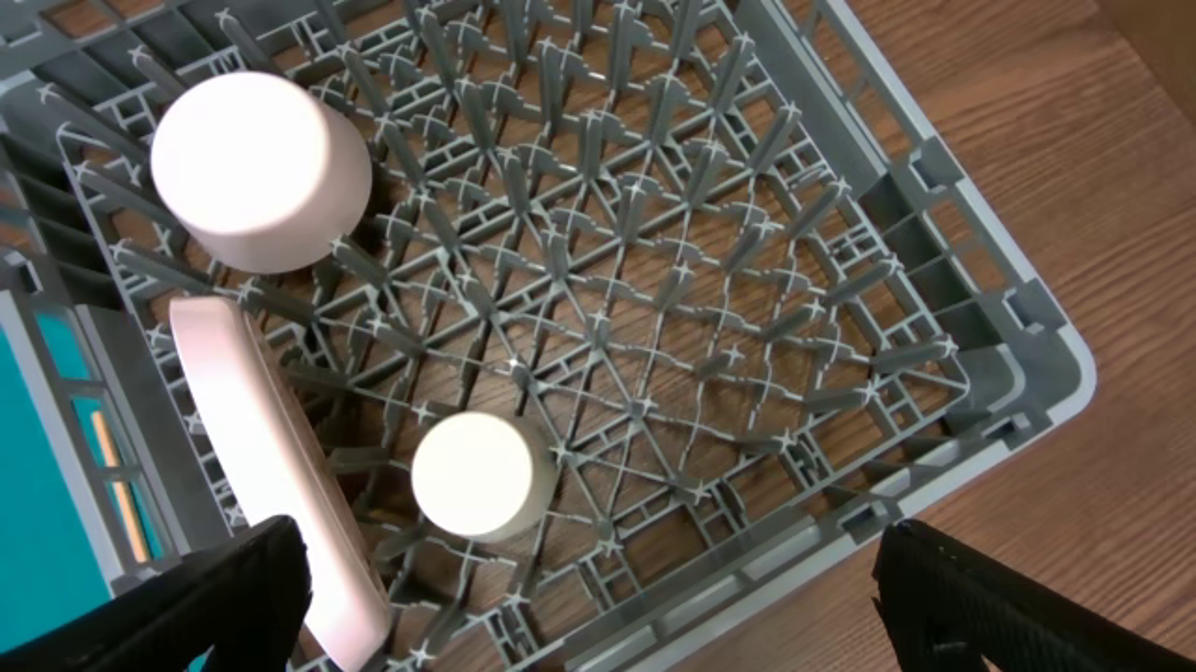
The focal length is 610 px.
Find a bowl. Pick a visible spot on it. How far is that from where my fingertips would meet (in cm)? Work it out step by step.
Where the fingertips would meet: at (592, 555), depth: about 9.5 cm
Bowl: at (258, 168), depth: about 33.2 cm
Ahead = object depth - fingertip depth = 33.2 - 9.5 = 23.7 cm
Right of the fingertips: about -18.4 cm
Down from the fingertips: about -12.6 cm
Total distance = sqrt(ahead^2 + right^2 + down^2) = sqrt(23.7^2 + (-18.4)^2 + (-12.6)^2) = 32.5 cm
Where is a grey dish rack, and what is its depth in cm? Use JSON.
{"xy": [972, 355], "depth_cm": 38.3}
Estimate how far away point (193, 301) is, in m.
0.26
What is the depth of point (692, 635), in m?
0.29
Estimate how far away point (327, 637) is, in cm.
22.7
